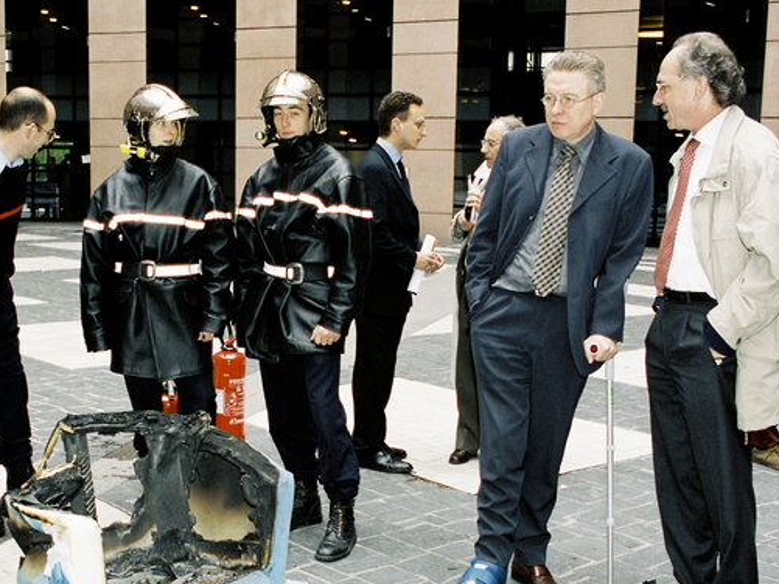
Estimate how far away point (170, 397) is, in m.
5.773
